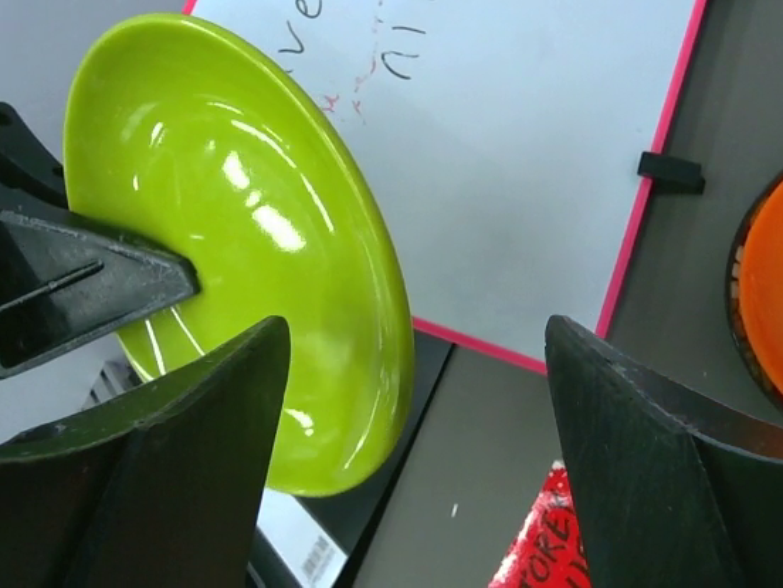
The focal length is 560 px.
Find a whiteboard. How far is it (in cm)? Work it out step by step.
Pixel: (492, 54)
Endpoints: (190, 5), (660, 145)
Size in the image = sqrt((660 - 190)^2 + (145 - 5)^2) = 490 px
Real size ≈ 29.4 cm
Distance = focal length * real size / size in the image = 560 * 29.4 / 490 = 33.6 cm
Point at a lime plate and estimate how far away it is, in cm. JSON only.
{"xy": [199, 151], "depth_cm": 17.6}
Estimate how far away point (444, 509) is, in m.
0.34
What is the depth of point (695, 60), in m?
0.33
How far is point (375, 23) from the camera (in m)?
0.33
